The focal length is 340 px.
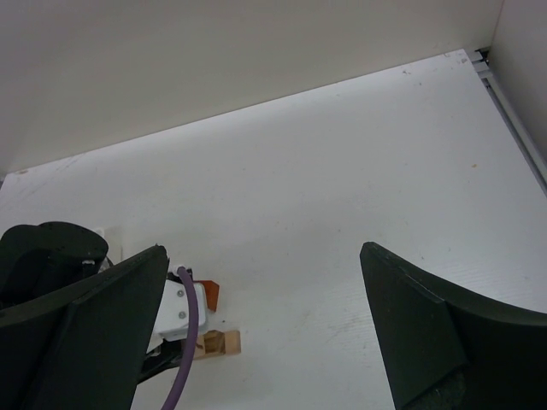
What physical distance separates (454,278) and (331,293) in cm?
16.3

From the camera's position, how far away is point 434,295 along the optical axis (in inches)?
3.36

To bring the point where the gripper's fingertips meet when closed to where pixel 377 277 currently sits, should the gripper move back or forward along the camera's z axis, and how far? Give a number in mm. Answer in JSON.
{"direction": "back", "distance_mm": 24}

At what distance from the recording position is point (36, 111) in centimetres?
69.7

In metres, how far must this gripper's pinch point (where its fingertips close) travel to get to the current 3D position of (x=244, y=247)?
0.41

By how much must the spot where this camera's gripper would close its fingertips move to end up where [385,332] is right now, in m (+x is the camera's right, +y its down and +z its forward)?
(0.044, 0.025, -0.032)

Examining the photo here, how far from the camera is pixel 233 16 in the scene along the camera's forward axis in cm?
54.7

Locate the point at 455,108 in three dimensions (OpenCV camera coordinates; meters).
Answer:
(0.304, -0.166, 0.563)

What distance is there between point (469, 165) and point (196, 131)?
52.5 centimetres

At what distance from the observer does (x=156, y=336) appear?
0.29m

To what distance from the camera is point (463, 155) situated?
0.52 metres

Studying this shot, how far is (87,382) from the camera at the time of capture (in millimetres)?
86

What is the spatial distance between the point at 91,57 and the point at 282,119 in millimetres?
362

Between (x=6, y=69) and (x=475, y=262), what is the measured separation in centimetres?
84.0

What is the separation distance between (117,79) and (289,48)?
33.2 centimetres

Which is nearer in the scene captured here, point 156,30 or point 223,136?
point 156,30

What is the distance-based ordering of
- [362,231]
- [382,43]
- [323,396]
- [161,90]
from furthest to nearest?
[161,90]
[382,43]
[362,231]
[323,396]

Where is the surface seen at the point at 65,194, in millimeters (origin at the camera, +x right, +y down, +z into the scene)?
(-475, -30, 758)

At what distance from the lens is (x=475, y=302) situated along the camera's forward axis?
79mm

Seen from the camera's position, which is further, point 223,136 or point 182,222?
point 223,136

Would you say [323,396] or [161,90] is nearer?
[323,396]

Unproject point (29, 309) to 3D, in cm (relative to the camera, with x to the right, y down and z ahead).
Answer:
(-5.9, 2.4, 8.0)

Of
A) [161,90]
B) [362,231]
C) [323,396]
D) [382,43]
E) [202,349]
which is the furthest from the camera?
[161,90]

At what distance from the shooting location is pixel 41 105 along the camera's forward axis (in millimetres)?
682

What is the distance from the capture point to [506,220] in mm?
454

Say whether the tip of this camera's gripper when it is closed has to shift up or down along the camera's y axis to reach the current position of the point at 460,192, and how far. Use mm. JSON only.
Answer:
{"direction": "up", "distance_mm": 41}

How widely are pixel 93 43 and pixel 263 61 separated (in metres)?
0.30
